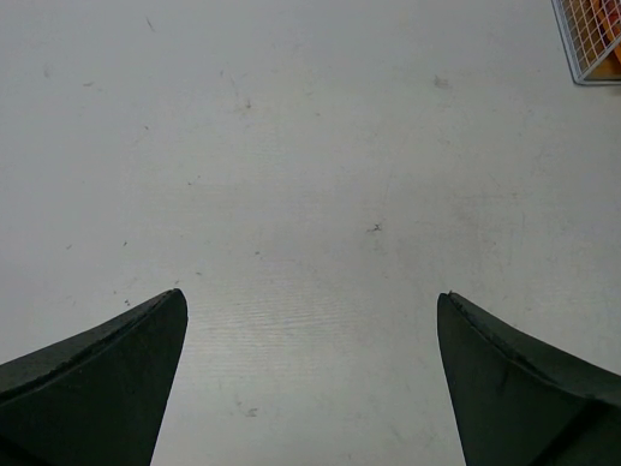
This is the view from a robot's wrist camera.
### Compute the norm of the vector from the spot at pixel (327, 59) to the spot at pixel (613, 216). In m, please. Number only.
0.315

### How far away from the viewer does the spot at pixel (394, 162) sit? In m, please. Number only.
0.442

### Let me know the depth of the spot at pixel (285, 272). In m, please. Number only.
0.405

